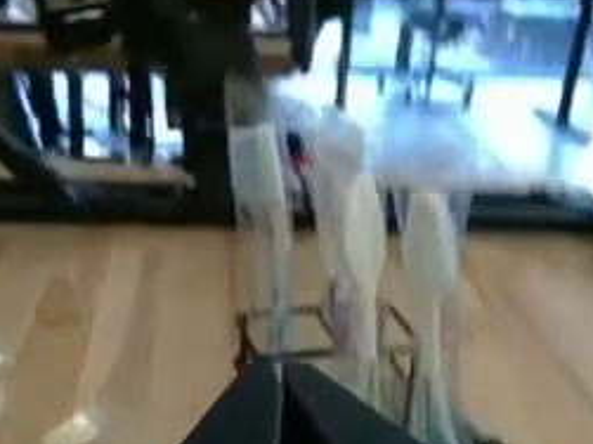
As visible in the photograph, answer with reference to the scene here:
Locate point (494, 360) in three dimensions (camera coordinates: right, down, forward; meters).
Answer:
(0.128, 0.091, 0.513)

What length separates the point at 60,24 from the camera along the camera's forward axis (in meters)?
0.357

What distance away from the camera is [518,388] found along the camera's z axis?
482mm

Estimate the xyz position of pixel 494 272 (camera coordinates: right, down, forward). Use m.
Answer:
(0.160, 0.042, 0.644)

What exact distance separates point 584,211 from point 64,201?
0.478 meters

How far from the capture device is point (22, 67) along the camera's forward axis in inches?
62.24

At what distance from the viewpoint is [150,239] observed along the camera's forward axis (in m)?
0.652

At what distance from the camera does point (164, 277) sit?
1.925 feet

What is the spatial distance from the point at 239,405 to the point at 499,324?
49.8cm

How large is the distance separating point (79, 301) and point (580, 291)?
0.386 meters

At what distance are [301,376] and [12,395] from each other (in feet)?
1.232

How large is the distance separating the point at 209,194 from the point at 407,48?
3900 mm

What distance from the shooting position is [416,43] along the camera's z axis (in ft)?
14.455

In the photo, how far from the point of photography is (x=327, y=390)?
95 millimetres

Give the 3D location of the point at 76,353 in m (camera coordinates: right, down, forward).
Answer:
(-0.142, 0.084, 0.477)

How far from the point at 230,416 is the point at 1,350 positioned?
0.428 m

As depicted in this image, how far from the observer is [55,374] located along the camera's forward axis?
0.452m

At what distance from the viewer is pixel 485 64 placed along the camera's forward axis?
4.484 meters
